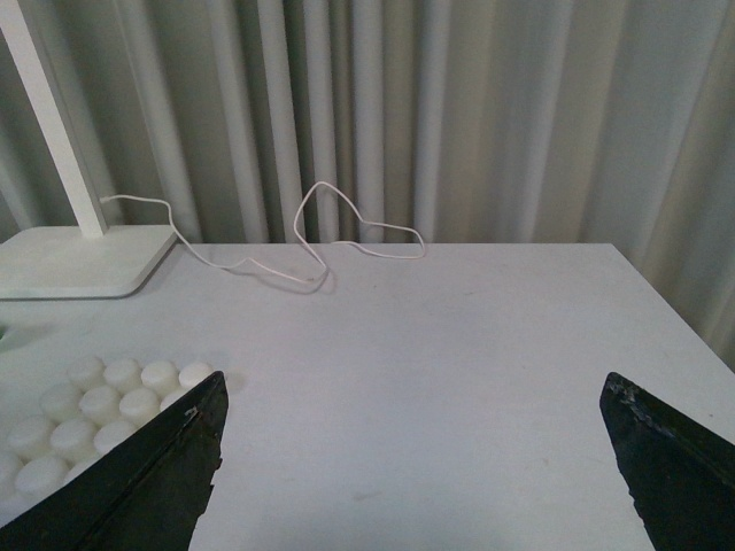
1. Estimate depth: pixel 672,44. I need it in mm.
From where the picture was taken, pixel 672,44 is about 498 millimeters away.
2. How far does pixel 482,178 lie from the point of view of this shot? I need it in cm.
From the lens, pixel 482,178 is about 61.2 centimeters away.
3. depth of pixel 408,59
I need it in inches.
From the lens, pixel 408,59 is about 21.0 inches away.
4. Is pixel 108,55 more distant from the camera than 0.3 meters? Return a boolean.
True
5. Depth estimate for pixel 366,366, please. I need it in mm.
The depth of pixel 366,366 is 402 millimeters.
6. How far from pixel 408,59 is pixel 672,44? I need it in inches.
The distance of pixel 672,44 from pixel 408,59 is about 11.4 inches.
